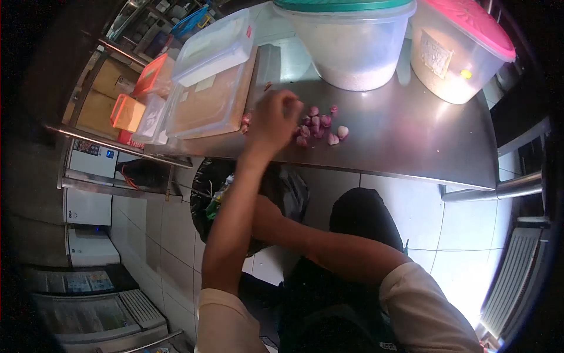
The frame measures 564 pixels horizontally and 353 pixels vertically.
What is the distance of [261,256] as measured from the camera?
2.501 feet

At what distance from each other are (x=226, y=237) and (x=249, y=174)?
109 mm

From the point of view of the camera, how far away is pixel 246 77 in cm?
45.3

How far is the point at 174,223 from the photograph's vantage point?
1.04 m

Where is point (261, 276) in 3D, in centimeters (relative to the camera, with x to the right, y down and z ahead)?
(-9.5, 46.8, 76.2)

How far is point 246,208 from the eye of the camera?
10.81 inches

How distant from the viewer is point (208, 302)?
0.730 feet

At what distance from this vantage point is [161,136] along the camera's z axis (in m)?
0.56

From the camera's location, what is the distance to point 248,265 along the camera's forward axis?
0.76 metres

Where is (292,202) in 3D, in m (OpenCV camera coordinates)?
(0.031, 0.065, 0.468)

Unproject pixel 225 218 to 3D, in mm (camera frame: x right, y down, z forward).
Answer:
(-89, 65, 272)

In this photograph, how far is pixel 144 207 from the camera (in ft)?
3.85

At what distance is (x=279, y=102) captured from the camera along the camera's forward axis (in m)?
0.29
